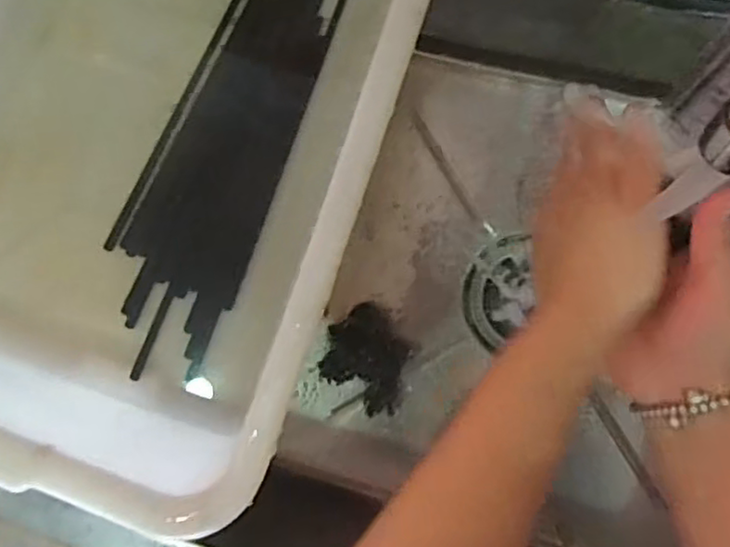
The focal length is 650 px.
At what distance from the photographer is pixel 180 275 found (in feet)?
1.353

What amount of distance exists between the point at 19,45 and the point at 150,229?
154 millimetres

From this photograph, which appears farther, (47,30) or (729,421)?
(47,30)

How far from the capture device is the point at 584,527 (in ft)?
1.951

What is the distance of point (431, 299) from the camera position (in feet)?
1.968

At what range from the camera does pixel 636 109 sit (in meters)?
0.365

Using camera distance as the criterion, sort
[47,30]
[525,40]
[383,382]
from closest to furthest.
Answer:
[47,30] → [525,40] → [383,382]

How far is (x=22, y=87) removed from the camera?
16.07 inches

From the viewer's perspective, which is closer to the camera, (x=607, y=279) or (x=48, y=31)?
(x=607, y=279)

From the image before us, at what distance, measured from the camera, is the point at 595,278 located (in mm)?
327

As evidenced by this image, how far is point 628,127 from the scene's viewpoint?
14.42 inches

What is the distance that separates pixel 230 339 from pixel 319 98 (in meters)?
0.164

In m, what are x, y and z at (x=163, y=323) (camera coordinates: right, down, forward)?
(-0.130, 0.030, 0.415)

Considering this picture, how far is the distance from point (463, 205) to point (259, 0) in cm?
27.8

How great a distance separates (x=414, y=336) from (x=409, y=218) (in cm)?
10.7

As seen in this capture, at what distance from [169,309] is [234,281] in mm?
46

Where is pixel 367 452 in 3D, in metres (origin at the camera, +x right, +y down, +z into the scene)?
(0.000, 0.160, 0.622)

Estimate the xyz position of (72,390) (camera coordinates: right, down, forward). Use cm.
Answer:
(-17.9, 6.9, 39.5)

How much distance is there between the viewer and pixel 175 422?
0.390m

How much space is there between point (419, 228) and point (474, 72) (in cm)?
14.9

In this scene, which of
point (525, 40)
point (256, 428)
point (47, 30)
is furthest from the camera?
point (525, 40)

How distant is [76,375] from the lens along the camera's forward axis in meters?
0.405
